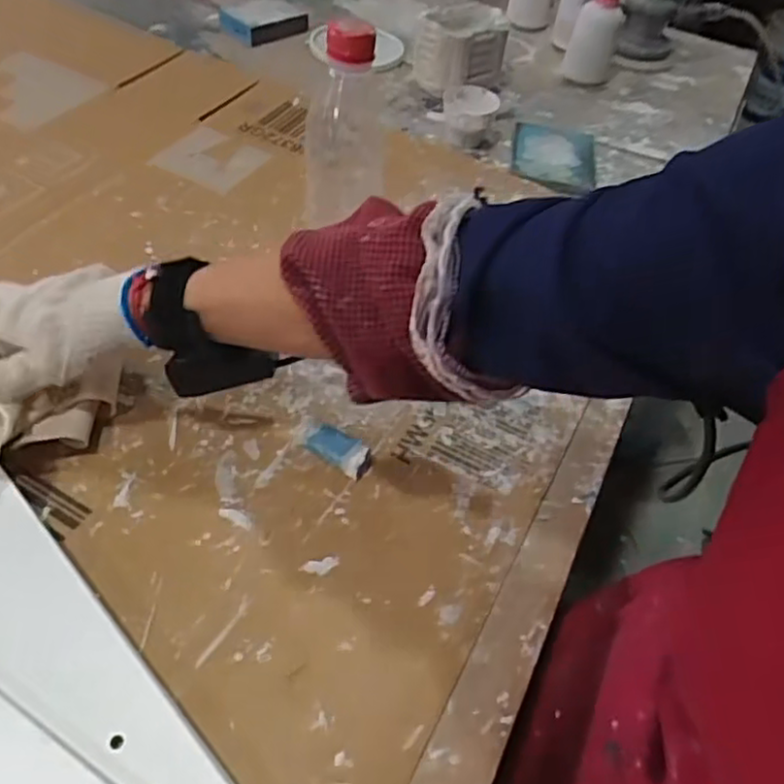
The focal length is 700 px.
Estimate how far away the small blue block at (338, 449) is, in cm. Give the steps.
Edges: (310, 430), (367, 470)
Real size: about 4.9 cm
Apparent size = sqrt((367 - 310)^2 + (470 - 430)^2) = 70 px
Depth = focal length * real size / apparent size = 700 * 4.9 / 70 = 49.0 cm
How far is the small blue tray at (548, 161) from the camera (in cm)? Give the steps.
Edges: (511, 157), (595, 157)
Real size: about 9.9 cm
Apparent size = 595 - 511 = 84 px
Depth = focal length * real size / apparent size = 700 * 9.9 / 84 = 82.5 cm
